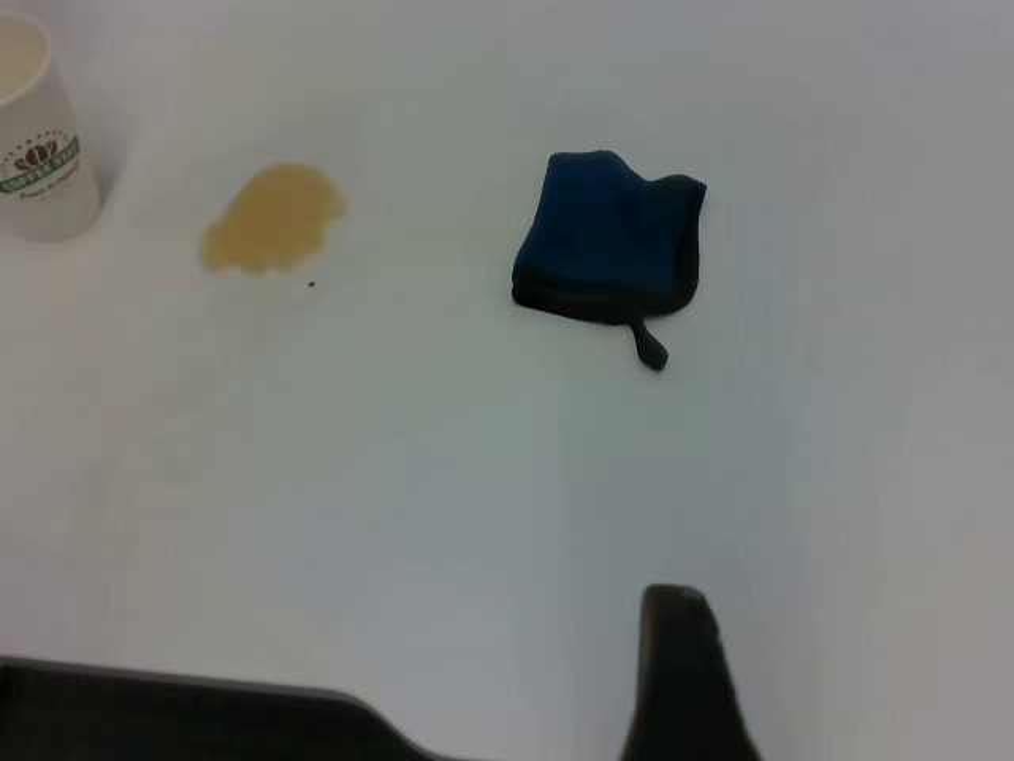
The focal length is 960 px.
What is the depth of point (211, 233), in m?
0.611
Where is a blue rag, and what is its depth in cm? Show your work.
Pixel: (610, 252)
Opposite edges: (532, 226), (697, 282)
Apparent span = √((697 - 532)² + (282 - 226)²) = 174 px
Real span ≈ 10.6 cm
Depth = focal length · real span / apparent span = 960 · 10.6 / 174 = 58.5 cm
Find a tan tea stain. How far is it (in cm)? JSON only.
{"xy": [273, 225], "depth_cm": 61.4}
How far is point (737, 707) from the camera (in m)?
0.453
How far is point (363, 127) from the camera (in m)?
0.659
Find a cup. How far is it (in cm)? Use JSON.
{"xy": [48, 181], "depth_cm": 56.3}
